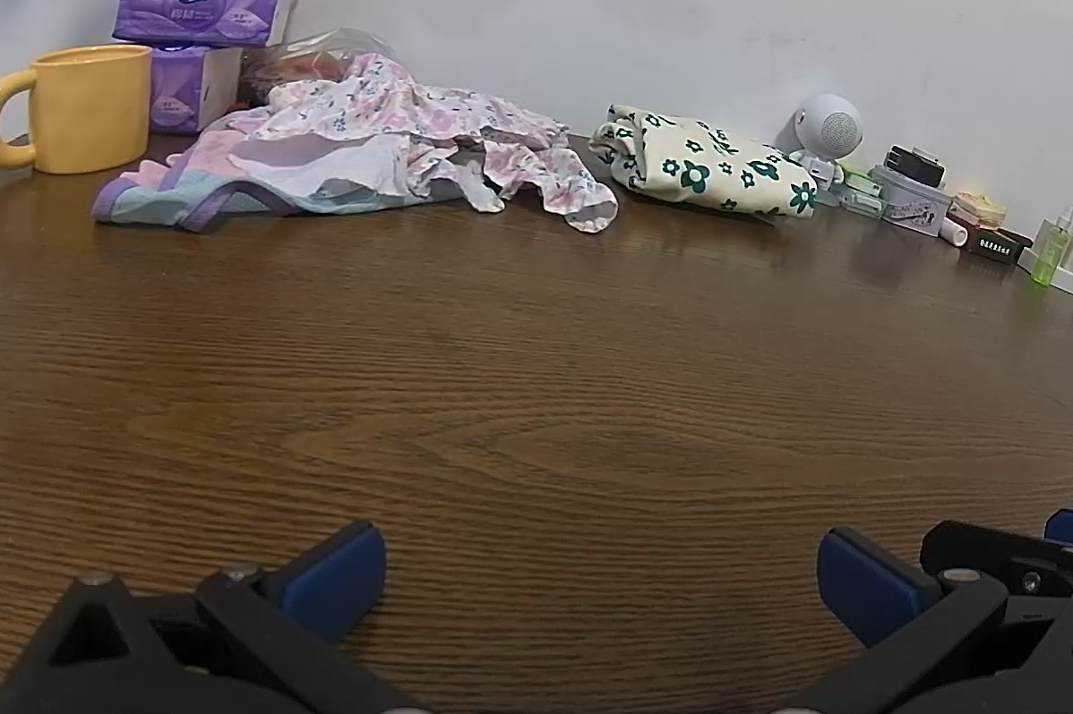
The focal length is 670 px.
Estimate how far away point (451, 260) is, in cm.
33.2
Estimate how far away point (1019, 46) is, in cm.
77.1
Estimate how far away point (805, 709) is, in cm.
6.4
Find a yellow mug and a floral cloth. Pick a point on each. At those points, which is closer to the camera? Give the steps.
Yellow mug: at (89, 101), depth ≈ 30.7 cm
Floral cloth: at (671, 157), depth ≈ 50.8 cm
Depths: 30.7 < 50.8
Closer: yellow mug
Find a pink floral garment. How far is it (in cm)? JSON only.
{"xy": [387, 133], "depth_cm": 38.1}
